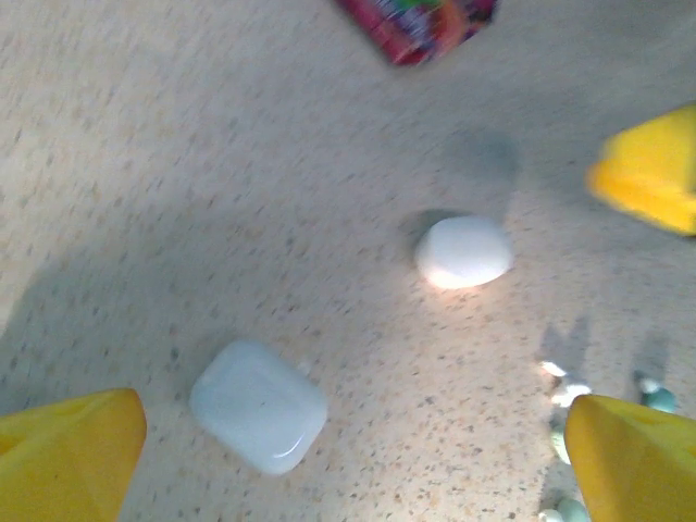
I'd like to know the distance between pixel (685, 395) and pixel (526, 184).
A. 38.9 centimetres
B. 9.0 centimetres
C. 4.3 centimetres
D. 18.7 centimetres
D
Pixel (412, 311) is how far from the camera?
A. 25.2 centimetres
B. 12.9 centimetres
A
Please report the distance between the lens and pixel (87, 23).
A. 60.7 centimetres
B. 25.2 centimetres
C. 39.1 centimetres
B
